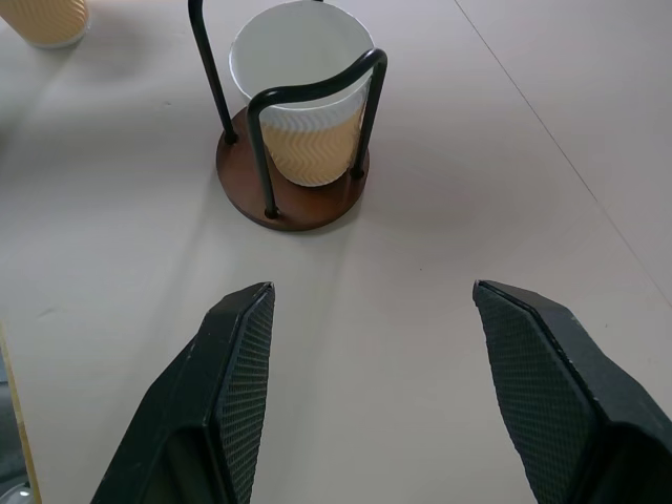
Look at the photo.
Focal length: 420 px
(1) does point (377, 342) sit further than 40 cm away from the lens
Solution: No.
